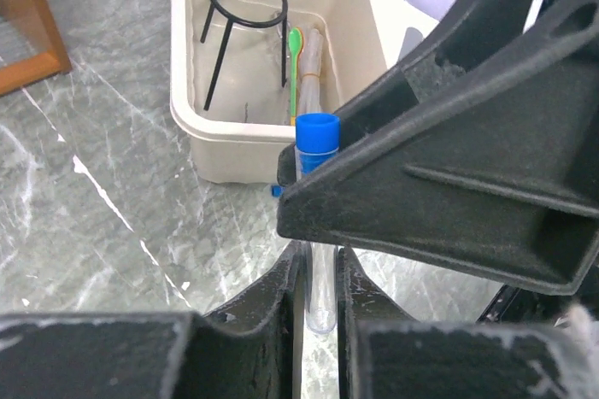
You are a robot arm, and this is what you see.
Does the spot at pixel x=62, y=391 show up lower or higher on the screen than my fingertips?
lower
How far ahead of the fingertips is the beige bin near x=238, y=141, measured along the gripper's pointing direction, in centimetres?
14.4 centimetres
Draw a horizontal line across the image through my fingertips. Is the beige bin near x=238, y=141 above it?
yes
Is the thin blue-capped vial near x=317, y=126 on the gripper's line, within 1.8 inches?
no
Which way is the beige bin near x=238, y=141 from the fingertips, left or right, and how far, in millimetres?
76 millimetres left
